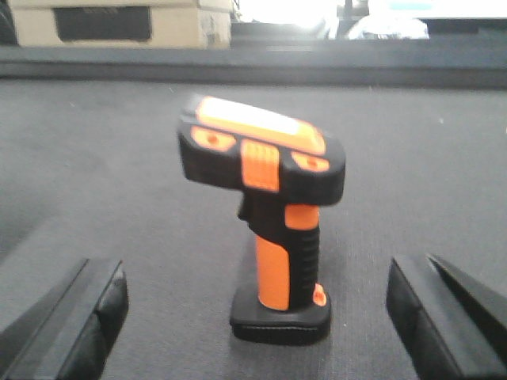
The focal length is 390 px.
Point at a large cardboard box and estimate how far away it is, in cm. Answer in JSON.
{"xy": [198, 24], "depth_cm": 88.4}
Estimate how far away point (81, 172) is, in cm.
55.8
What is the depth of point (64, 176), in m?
0.553
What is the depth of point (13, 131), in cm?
69.9
